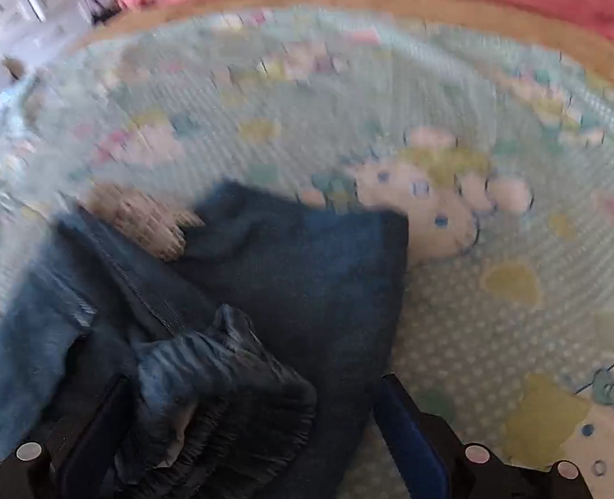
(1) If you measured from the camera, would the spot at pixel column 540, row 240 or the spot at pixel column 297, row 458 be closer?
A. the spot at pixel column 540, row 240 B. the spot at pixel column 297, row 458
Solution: B
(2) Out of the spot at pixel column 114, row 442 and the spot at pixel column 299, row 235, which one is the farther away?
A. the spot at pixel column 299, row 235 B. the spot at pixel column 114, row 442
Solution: A
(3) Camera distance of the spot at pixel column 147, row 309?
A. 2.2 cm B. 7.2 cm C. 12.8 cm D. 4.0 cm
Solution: C
